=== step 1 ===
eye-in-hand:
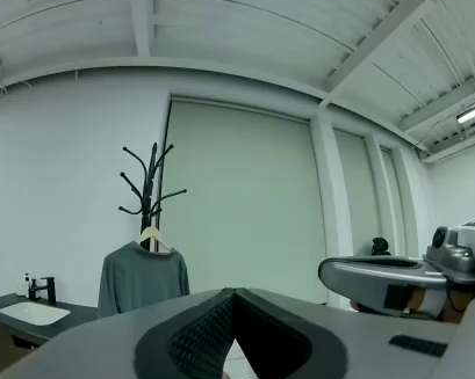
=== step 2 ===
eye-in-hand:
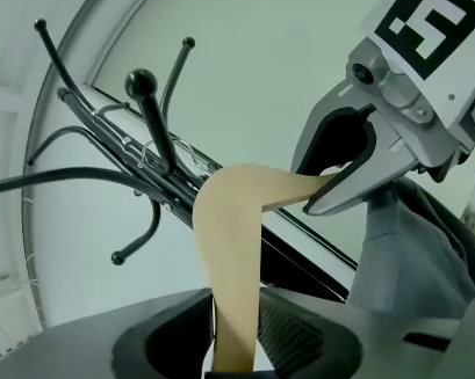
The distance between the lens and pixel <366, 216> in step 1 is 186 cm.
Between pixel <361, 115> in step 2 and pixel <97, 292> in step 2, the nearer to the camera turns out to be pixel <361, 115> in step 2.
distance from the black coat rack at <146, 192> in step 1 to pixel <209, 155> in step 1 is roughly 78 cm
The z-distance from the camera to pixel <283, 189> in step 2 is 13 cm.
